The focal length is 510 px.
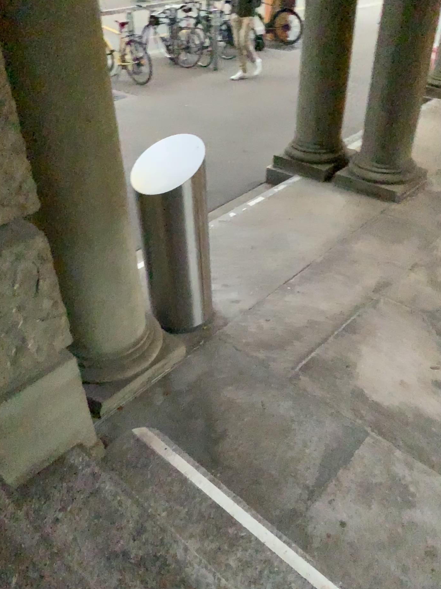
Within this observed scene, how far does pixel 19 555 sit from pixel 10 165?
1.10 metres

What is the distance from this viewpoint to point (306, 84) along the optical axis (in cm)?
438

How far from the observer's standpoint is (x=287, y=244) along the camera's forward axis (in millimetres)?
3732

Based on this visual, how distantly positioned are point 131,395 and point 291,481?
88cm

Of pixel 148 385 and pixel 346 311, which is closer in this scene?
pixel 148 385

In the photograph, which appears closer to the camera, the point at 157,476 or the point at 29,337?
the point at 29,337

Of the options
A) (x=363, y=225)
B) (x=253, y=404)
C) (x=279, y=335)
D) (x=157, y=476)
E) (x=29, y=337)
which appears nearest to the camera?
(x=29, y=337)

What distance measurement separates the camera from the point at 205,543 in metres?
1.80

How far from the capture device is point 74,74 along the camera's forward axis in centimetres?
173

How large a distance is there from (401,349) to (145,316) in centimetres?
141

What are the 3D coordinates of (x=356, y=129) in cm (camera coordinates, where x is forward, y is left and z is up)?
(420, -113, 137)

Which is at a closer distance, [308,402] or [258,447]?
[258,447]

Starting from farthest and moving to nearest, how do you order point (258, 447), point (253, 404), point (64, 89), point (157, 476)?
point (253, 404) > point (258, 447) > point (157, 476) > point (64, 89)

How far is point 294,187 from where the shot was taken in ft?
14.8

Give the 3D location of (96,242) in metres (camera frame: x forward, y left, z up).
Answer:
(2.14, 0.53, 0.22)

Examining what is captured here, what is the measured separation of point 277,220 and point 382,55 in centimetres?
146

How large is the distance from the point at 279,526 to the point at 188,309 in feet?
4.09

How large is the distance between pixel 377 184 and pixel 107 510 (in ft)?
11.4

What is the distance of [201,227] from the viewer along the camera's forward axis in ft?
8.70

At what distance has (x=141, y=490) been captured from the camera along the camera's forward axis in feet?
6.26

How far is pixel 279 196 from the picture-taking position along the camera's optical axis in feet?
14.3

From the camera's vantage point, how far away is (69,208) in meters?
2.01

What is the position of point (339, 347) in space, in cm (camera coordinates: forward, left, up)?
(284, -66, -30)
